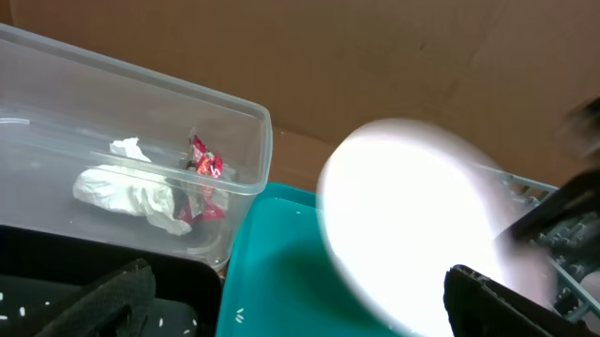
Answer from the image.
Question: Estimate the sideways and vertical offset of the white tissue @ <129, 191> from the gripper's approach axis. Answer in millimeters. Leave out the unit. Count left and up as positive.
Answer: 157, -68

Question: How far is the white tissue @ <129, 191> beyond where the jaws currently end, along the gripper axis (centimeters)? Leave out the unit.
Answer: 16.9

